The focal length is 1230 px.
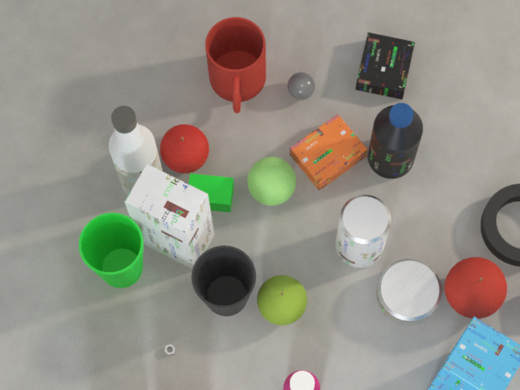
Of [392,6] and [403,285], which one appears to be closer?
[403,285]

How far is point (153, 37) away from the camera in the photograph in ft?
5.867

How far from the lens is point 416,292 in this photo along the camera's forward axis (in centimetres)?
162.3

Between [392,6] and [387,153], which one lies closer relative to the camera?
[387,153]

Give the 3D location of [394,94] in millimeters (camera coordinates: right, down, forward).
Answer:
(190, -142, 1741)

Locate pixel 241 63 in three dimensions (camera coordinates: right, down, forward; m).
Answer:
(-0.026, -0.189, 1.768)

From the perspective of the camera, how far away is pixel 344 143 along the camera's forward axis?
1.701 metres

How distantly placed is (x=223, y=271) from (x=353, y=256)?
0.176 meters

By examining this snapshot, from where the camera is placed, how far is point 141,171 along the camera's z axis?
5.250 ft

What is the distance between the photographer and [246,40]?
5.698 ft

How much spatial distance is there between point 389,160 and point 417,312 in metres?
0.206

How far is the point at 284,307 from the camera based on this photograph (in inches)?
62.80

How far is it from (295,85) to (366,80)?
0.102 metres

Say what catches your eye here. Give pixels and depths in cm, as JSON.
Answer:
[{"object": "box", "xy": [328, 152], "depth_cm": 169.7}, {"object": "mug", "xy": [236, 53], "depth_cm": 177.4}]

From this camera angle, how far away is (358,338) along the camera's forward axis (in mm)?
1639

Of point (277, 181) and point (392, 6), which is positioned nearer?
point (277, 181)

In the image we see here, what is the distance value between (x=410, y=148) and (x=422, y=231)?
0.447 ft

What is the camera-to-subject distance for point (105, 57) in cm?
177.9
